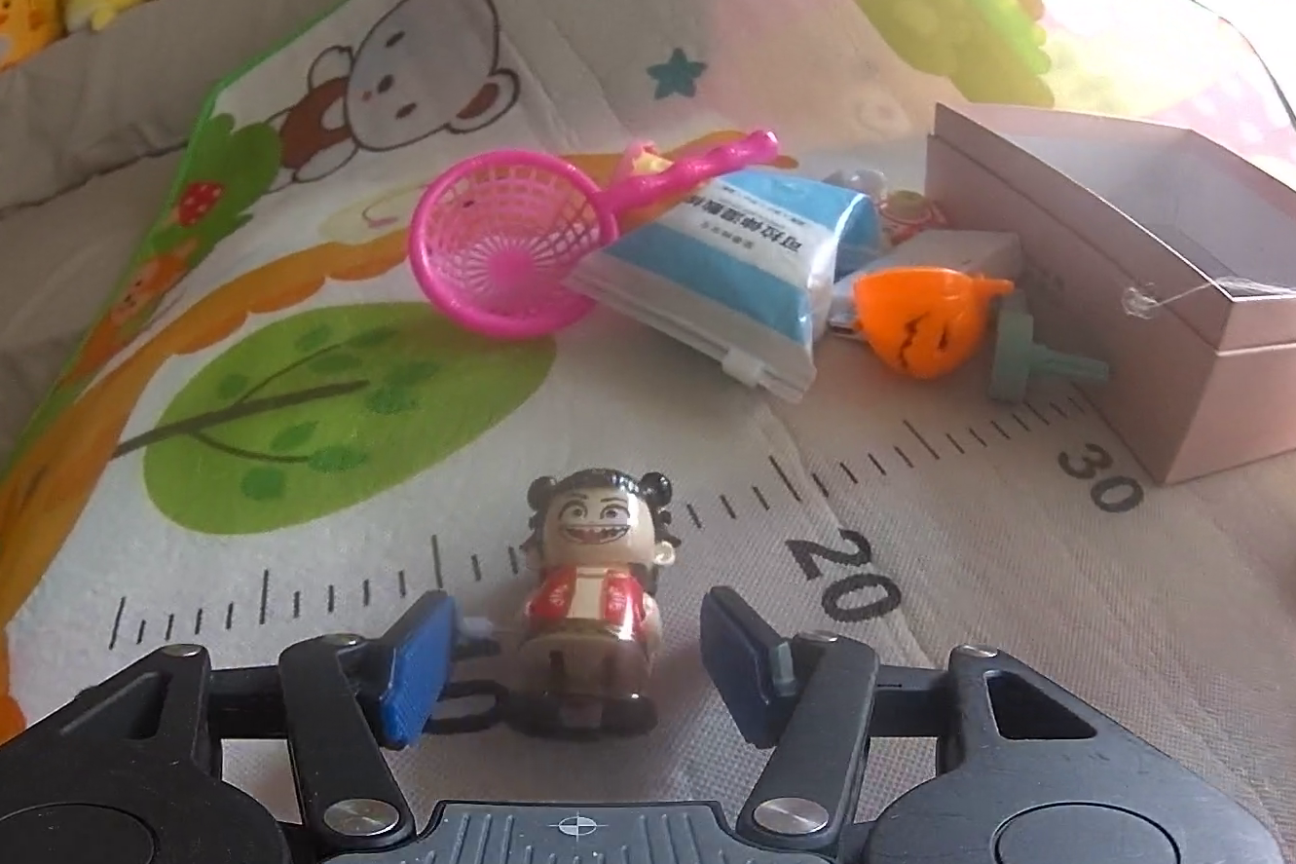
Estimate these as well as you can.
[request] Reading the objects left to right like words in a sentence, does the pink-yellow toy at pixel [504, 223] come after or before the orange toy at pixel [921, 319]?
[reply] Before
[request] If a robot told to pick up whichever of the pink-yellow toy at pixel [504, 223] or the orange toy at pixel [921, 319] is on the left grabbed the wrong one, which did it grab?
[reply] The orange toy
